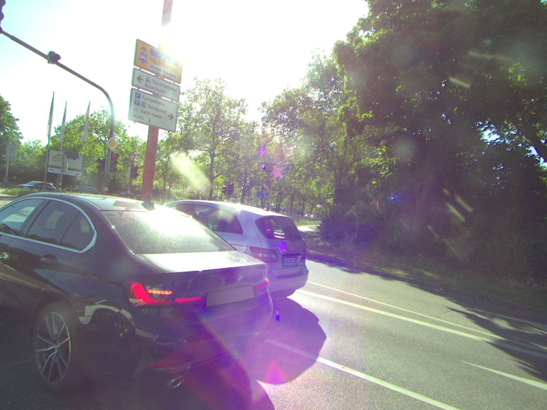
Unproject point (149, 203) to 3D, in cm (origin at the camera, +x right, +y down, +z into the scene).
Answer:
(-142, -1, 384)

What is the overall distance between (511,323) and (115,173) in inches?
535

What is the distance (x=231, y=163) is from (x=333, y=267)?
22.7 metres

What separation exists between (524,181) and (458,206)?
256cm

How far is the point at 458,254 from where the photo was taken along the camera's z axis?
12.3 m

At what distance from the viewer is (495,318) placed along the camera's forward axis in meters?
7.32

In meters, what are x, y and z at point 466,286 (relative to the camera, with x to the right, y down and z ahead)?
(5.76, 2.34, 10.12)

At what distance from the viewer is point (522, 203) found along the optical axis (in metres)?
14.7

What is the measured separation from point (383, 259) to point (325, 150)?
68.8 feet

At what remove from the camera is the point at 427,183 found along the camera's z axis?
13064mm

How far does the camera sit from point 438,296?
9131mm

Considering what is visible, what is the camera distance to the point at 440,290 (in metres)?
9.94

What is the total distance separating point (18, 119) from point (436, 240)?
6912 cm

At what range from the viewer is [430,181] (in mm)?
13002

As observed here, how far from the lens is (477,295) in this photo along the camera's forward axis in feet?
30.6

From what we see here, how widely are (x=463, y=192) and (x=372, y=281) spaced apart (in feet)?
31.5

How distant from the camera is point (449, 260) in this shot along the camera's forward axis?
12.3 metres

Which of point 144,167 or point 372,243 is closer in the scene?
point 372,243

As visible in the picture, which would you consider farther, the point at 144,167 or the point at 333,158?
the point at 144,167

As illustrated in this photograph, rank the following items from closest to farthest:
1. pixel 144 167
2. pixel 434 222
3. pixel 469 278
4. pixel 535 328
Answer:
pixel 535 328 → pixel 469 278 → pixel 434 222 → pixel 144 167

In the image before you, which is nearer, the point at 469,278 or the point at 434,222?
the point at 469,278

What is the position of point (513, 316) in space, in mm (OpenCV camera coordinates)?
(5479, 2453, 7756)

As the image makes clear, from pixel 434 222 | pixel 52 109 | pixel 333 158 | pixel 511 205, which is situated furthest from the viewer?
pixel 52 109
